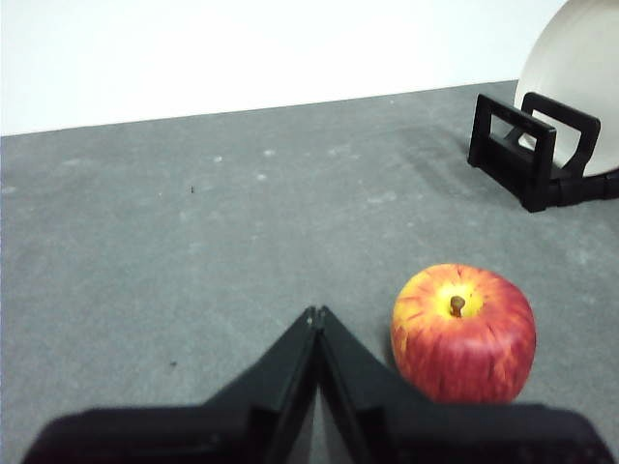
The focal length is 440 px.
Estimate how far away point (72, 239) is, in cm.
40.0
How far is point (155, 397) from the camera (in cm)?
25.2
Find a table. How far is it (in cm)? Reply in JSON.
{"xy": [194, 251], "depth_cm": 37.3}
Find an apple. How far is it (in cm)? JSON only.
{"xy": [463, 333], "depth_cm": 20.4}
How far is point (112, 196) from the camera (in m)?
0.466
